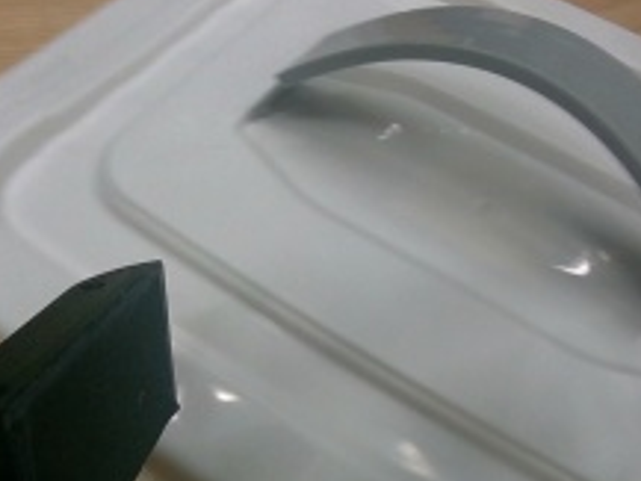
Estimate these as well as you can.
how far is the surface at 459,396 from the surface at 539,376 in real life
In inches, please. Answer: 0.7 inches
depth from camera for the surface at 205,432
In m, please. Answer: 0.122 metres
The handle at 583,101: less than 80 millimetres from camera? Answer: nope
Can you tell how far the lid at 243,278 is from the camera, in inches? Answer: 5.7 inches
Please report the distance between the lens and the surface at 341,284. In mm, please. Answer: 144 millimetres
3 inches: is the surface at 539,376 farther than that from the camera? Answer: yep
